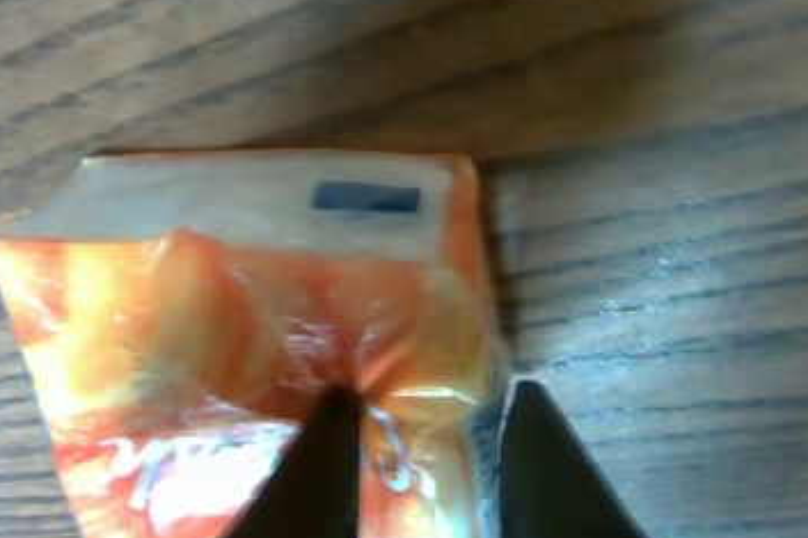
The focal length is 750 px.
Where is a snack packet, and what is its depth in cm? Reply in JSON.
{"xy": [225, 282], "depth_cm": 8.5}
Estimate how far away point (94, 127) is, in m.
0.098
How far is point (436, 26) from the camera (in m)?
0.085
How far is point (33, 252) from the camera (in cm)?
8.8
